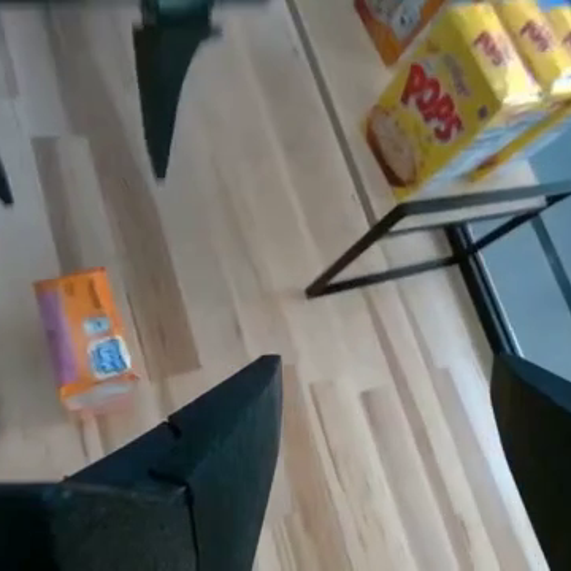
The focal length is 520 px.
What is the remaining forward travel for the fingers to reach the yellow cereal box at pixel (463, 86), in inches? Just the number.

9.7

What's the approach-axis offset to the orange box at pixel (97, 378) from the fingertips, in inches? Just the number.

6.1

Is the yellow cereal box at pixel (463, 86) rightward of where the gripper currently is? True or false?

true

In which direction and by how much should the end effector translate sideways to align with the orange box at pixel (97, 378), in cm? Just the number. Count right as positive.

-14.9

